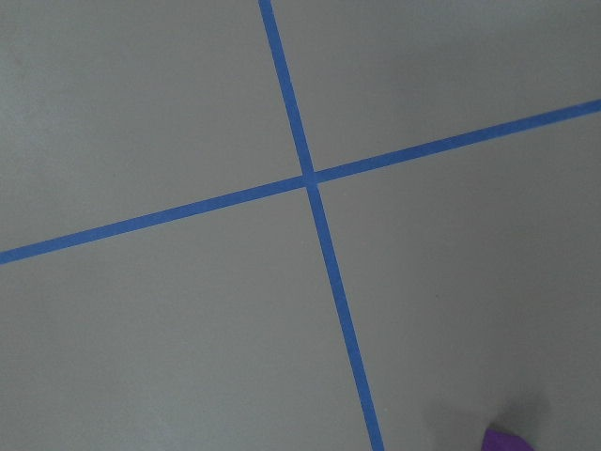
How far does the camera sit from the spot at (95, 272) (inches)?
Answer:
roughly 14.7in
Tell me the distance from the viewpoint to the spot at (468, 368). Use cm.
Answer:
roughly 37.1cm
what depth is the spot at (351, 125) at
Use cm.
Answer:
roughly 37.1cm
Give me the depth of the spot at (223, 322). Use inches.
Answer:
roughly 14.7in
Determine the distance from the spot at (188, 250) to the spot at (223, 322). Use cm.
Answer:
roughly 6.9cm
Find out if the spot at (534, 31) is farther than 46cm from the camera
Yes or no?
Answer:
no
